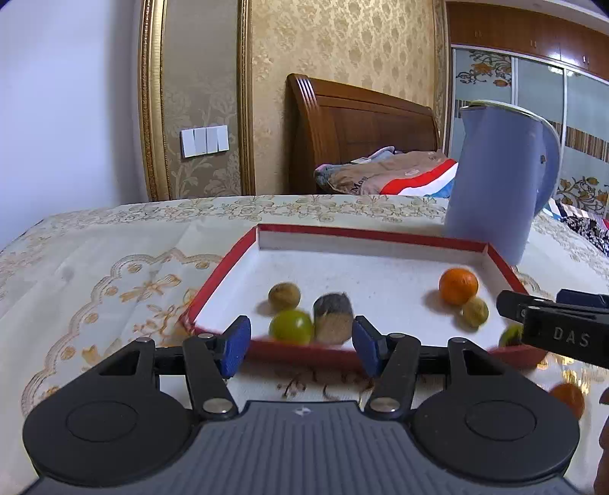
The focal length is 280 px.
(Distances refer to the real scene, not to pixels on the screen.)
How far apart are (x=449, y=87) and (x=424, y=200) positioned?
2822 millimetres

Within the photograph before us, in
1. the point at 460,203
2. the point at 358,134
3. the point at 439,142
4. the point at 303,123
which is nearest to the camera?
the point at 460,203

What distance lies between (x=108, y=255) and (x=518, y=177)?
61.0cm

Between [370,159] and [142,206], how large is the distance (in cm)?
114.6

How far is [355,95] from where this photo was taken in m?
1.338

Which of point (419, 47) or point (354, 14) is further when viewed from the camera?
point (419, 47)

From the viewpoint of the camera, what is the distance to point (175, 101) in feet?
2.394

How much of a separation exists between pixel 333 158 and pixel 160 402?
4.194ft

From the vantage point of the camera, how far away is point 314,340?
225 millimetres

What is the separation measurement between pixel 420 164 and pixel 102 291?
158.1 cm

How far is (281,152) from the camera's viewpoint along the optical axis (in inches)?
46.49

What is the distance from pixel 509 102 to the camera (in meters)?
2.367

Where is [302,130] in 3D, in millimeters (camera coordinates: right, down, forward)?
(0, -526, 1141)

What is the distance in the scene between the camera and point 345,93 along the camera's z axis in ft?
4.198

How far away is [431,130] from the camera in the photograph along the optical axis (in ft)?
7.192

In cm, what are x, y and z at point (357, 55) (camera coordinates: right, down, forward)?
(32.2, -115.3, 134.1)

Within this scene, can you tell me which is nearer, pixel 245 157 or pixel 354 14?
pixel 245 157

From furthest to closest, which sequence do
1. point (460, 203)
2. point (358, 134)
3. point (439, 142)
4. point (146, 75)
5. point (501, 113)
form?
point (439, 142) > point (358, 134) > point (146, 75) > point (460, 203) > point (501, 113)

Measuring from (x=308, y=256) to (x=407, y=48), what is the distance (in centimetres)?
227.9

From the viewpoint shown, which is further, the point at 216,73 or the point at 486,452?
the point at 216,73

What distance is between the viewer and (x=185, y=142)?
807 mm

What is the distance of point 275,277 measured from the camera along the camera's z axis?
323mm

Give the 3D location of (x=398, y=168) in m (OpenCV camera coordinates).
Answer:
(0.470, -0.413, 1.293)
